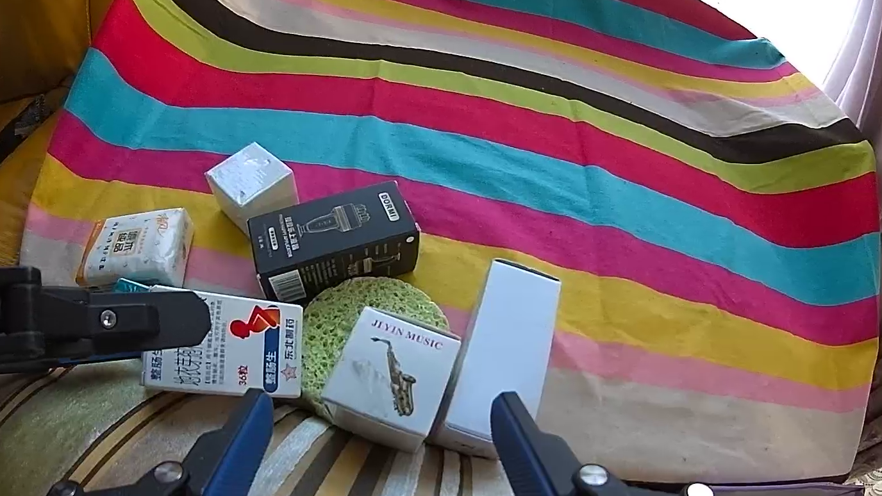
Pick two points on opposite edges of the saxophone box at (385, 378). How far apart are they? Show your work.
Real size ≈ 4.0 cm
Edge pixels: (338, 361), (442, 398)
Apparent size = √((442 − 338)² + (398 − 361)²) = 110 px
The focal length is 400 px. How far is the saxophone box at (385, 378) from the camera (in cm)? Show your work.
Depth = focal length × real size / apparent size = 400 × 4.0 / 110 = 14.5 cm
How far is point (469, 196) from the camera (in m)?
0.256
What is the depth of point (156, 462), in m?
0.120
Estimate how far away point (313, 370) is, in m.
0.182
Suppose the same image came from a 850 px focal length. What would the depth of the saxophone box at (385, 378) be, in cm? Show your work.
Depth = focal length × real size / apparent size = 850 × 4.0 / 110 = 30.9 cm
